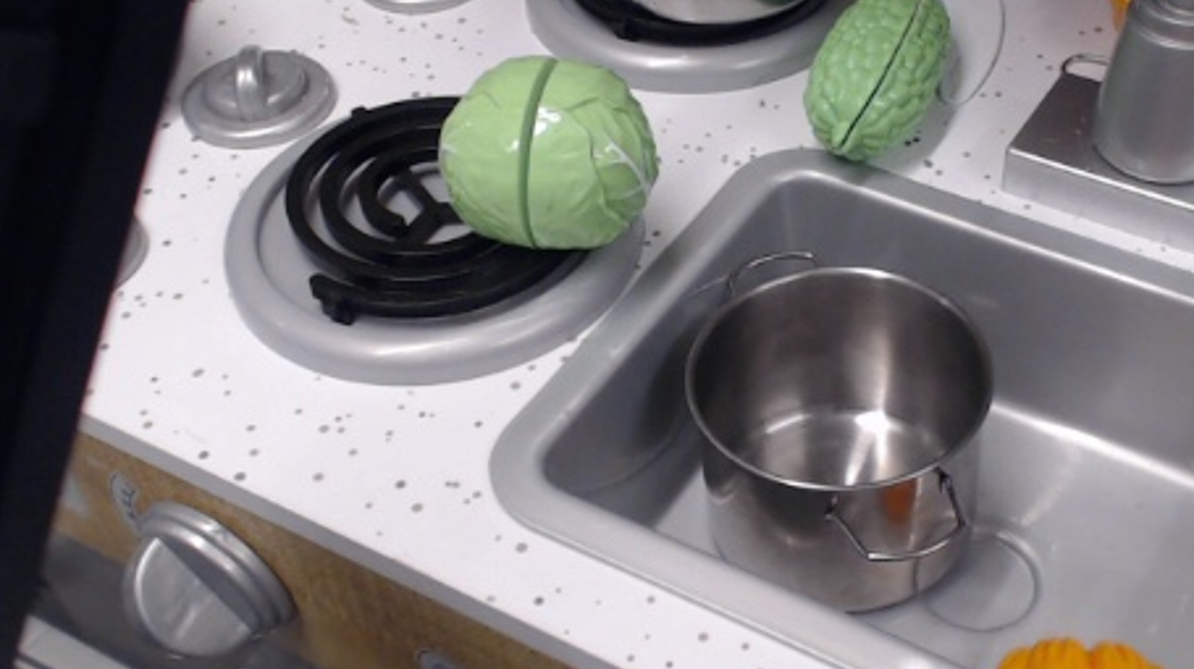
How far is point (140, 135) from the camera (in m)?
0.14
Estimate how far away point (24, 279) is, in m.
0.14
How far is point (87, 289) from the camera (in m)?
0.15
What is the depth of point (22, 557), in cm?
16.1
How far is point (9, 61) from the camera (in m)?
0.13
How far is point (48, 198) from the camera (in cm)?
14.1
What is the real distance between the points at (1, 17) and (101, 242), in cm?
2.5
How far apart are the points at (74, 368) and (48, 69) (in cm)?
3.2
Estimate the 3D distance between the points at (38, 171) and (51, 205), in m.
0.004
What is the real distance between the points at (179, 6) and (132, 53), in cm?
0.6
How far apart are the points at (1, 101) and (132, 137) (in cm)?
1.2
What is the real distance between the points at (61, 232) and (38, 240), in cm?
0.2
